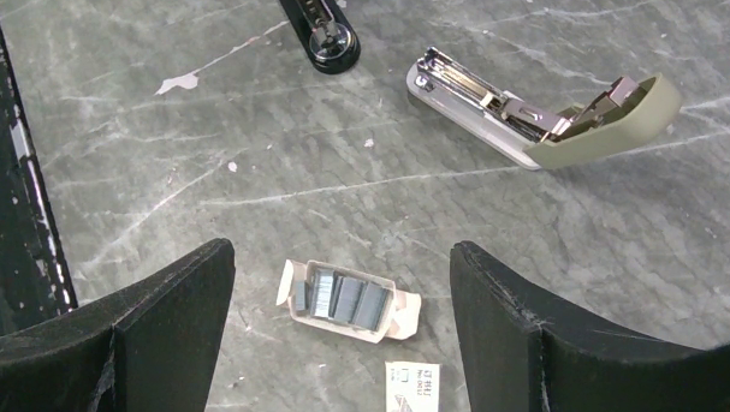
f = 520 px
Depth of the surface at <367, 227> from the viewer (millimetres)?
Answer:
329
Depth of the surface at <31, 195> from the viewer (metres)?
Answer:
0.376
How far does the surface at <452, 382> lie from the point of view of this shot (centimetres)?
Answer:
29.8
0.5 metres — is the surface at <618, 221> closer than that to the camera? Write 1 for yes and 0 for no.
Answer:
1
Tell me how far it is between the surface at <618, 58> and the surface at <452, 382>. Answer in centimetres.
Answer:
22.6
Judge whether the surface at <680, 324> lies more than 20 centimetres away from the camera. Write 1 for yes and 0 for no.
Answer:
1
